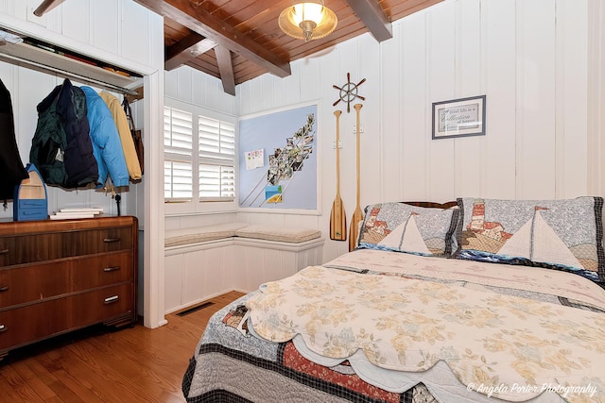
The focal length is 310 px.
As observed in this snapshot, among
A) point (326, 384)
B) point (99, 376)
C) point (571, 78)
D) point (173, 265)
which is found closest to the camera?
point (326, 384)

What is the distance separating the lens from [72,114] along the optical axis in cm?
211

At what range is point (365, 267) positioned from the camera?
1.72m

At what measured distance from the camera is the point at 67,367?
1.85 metres

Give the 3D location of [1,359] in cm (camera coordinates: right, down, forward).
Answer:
(-175, 92, 179)

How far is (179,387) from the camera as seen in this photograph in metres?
1.67

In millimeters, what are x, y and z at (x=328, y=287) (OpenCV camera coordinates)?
(106, 351, 1257)

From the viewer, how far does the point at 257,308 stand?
111 centimetres

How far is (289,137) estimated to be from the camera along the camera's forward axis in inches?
137

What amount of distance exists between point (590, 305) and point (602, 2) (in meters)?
1.94

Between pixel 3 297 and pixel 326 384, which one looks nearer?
pixel 326 384

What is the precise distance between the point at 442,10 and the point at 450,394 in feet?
9.42

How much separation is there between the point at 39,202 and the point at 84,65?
100 centimetres

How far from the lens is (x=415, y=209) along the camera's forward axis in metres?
2.33

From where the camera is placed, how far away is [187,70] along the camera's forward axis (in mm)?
3441

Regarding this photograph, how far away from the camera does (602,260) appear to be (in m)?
1.63

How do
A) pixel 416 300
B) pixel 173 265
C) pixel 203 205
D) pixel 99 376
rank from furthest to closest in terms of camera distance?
pixel 203 205 > pixel 173 265 > pixel 99 376 > pixel 416 300

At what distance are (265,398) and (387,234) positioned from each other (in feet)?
4.90

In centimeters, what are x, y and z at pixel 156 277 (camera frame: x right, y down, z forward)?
(-118, 62, 248)

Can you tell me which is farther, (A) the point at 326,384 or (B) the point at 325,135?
(B) the point at 325,135

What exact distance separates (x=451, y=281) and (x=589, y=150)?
152 centimetres

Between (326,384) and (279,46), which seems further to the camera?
(279,46)

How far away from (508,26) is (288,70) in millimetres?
2024
